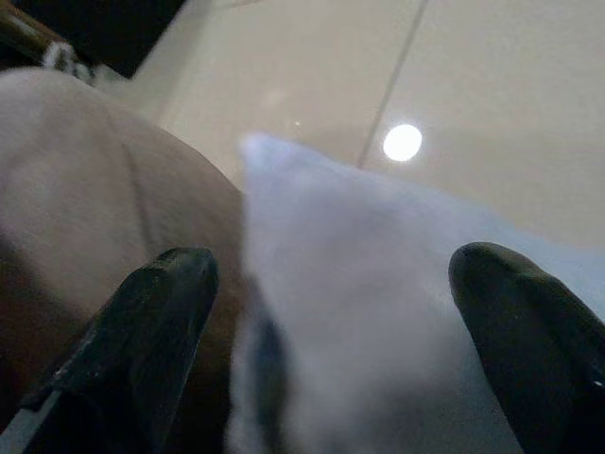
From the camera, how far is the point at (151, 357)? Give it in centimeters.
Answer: ~6.5 centimeters
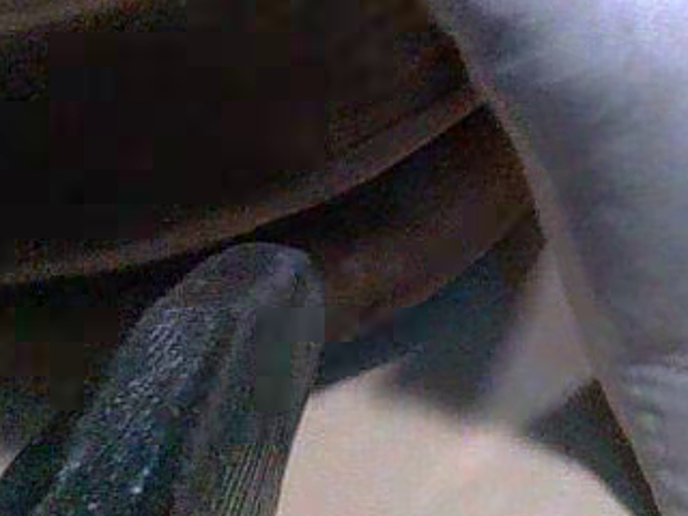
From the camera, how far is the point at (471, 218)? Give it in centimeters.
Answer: ~56.0 centimeters
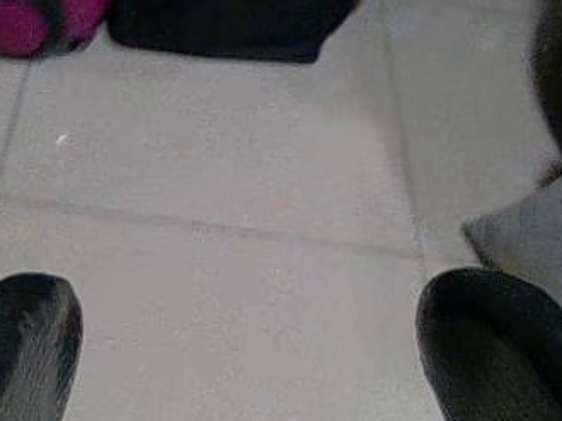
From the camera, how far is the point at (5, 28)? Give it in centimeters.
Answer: ~86.9 centimeters
